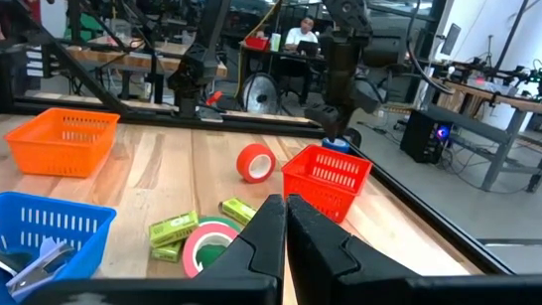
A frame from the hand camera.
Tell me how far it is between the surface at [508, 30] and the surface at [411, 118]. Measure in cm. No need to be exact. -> 144 centimeters
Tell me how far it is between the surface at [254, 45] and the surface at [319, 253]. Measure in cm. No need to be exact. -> 396 centimeters
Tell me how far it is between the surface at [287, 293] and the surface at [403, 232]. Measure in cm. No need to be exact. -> 24 centimeters
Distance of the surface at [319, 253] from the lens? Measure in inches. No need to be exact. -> 3 inches
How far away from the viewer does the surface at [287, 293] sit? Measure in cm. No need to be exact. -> 33 centimeters
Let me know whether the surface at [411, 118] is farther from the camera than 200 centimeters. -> yes
